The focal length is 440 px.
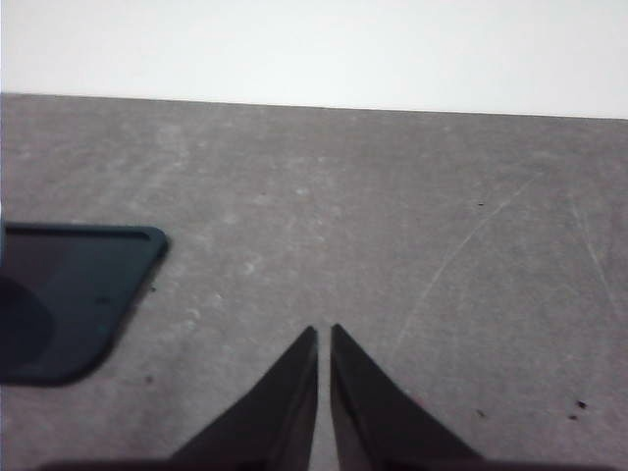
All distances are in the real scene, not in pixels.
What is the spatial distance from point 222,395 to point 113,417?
0.06m

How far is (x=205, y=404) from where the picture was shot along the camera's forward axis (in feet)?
0.85

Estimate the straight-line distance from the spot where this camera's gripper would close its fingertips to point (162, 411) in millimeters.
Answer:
175

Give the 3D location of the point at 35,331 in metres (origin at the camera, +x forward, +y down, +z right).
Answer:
(0.296, 0.065, -0.190)

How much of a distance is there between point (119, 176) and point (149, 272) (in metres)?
0.19

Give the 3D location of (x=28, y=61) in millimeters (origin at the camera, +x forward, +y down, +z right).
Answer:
(697, -272, -461)

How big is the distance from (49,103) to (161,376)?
1.942 feet

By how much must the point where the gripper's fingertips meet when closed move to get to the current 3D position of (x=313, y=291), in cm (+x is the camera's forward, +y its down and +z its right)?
(22.1, 1.6, -0.7)

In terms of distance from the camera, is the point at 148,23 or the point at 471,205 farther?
the point at 148,23

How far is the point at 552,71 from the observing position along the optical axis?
66.4 centimetres

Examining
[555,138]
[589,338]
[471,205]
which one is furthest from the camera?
[555,138]

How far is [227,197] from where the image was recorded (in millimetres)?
461

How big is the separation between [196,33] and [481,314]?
0.58m

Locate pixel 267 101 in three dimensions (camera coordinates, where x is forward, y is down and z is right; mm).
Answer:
(713, -214, -88)

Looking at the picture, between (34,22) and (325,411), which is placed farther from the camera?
(34,22)

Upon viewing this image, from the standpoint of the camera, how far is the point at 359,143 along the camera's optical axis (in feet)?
1.96

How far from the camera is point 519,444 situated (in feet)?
0.81

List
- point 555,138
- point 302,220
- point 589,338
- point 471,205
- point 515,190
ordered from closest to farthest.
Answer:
point 589,338, point 302,220, point 471,205, point 515,190, point 555,138

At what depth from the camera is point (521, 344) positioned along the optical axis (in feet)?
1.01

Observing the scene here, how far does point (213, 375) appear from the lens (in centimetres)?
27.6

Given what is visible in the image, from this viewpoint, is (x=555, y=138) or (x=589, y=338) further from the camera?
(x=555, y=138)

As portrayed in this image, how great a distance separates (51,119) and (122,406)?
53.0 centimetres

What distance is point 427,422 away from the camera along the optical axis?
7.6 centimetres

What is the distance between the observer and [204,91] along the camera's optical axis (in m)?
0.71

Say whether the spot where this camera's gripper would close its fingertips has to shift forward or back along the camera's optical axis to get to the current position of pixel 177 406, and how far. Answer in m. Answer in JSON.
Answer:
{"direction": "forward", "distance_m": 0.134}

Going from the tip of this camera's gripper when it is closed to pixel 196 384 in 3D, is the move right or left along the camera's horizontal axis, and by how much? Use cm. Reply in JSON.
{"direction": "left", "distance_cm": 7.7}

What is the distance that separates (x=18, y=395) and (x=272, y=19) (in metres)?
0.57
